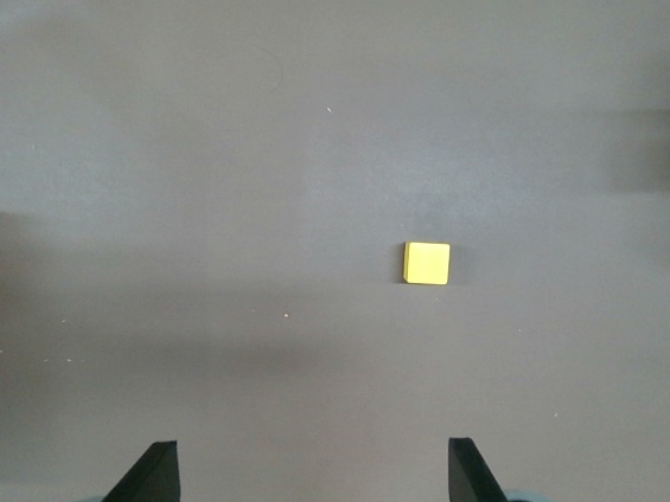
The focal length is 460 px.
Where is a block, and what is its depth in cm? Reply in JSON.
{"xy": [427, 263], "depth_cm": 56.1}
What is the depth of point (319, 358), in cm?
62.8
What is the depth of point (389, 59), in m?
0.584
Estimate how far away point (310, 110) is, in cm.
59.4
